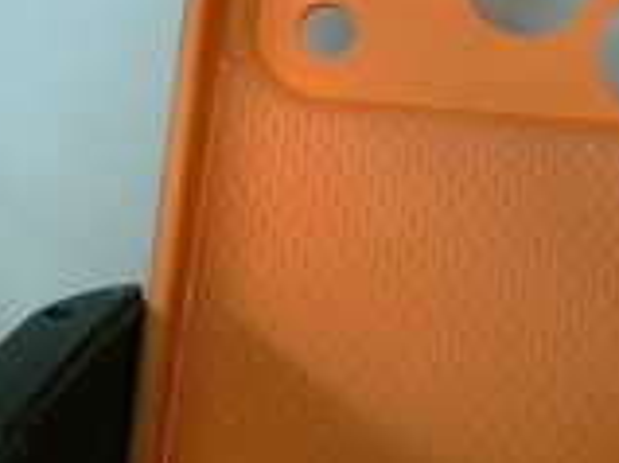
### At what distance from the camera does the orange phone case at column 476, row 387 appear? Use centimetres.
8.8 centimetres

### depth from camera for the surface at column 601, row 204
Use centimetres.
9.0 centimetres

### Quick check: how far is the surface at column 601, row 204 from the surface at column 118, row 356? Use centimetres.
5.3 centimetres

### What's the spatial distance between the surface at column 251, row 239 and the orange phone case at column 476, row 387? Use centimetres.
2.9 centimetres

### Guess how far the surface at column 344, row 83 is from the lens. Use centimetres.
9.6 centimetres

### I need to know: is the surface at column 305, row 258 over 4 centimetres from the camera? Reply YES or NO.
YES

